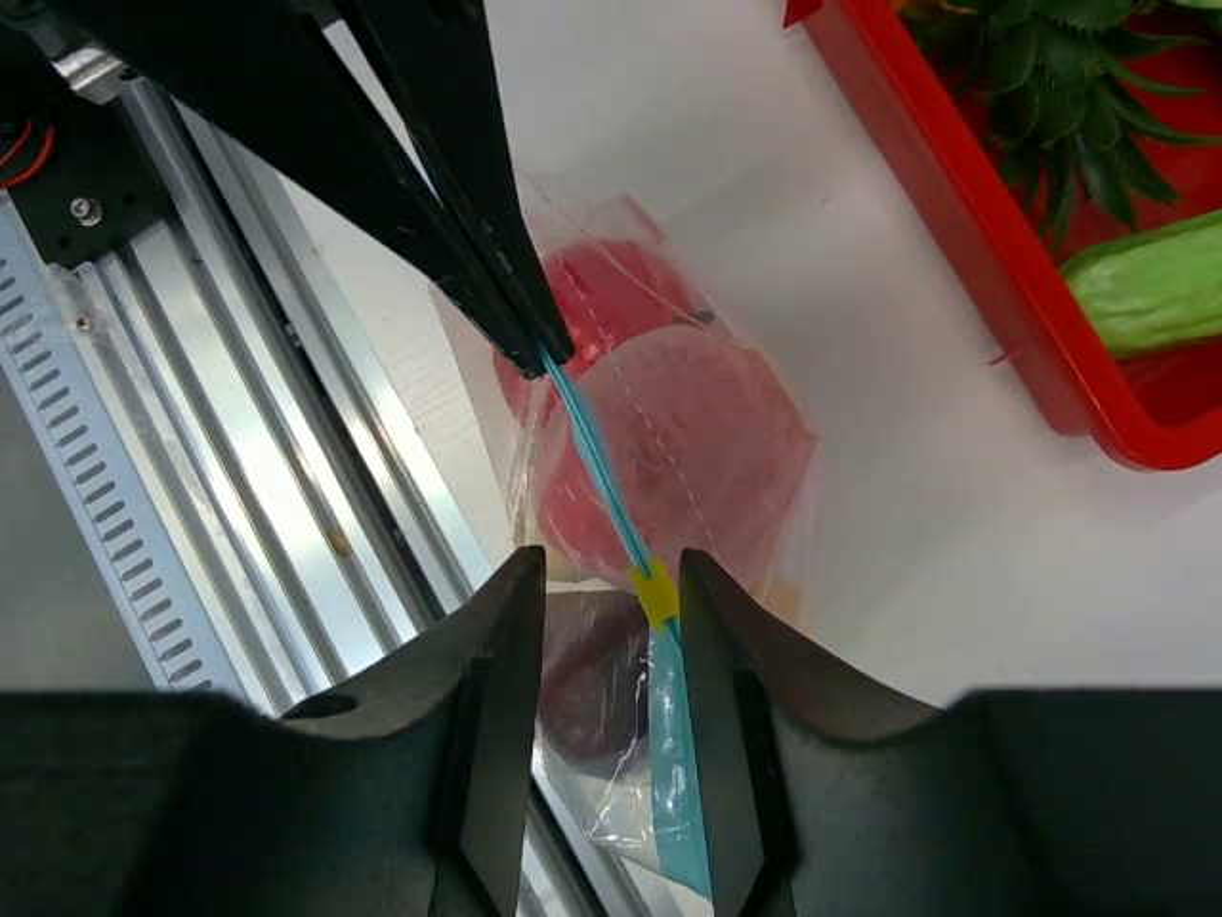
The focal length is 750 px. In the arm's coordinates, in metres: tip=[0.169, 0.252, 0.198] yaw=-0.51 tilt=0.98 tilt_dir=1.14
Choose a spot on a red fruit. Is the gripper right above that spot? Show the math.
Red fruit: pixel (711, 444)
Where the gripper would land: (620, 561)
Offset right in the image ~ 0.020 m
Offset up in the image ~ 0.028 m
Image right, in the arm's axes = (cos(yaw), sin(yaw)) = (cos(-0.51), sin(-0.51)) = (0.873, -0.488)
Image up, in the arm's axes = (-sin(yaw), cos(yaw)) = (0.488, 0.873)
Move = offset right * image right + offset up * image up = 0.020 * (0.873, -0.488) + 0.028 * (0.488, 0.873) = (0.031, 0.015) m
Target = tip + move = (0.169, 0.252) + (0.031, 0.015) = (0.200, 0.267) m
Distance to move = sqrt(0.031**2 + 0.015**2) = 0.034 m
Lined up (within 0.02 m)? 0.034 >= 0.02, so no
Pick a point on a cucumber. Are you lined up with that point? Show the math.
Cucumber: pixel (1148, 287)
Where the gripper would land: (620, 561)
Offset right in the image ~ 0.181 m
Offset up in the image ~ 0.096 m
Image right, in the arm's axes = (cos(yaw), sin(yaw)) = (cos(-0.51), sin(-0.51)) = (0.873, -0.488)
Image up, in the arm's axes = (-sin(yaw), cos(yaw)) = (0.488, 0.873)
Move = offset right * image right + offset up * image up = 0.181 * (0.873, -0.488) + 0.096 * (0.488, 0.873) = (0.205, -0.005) m
Target = tip + move = (0.169, 0.252) + (0.205, -0.005) = (0.374, 0.247) m
Distance to move = sqrt(0.205**2 + (-0.005)**2) = 0.205 m
Lined up (within 0.02 m)? 0.205 >= 0.02, so no
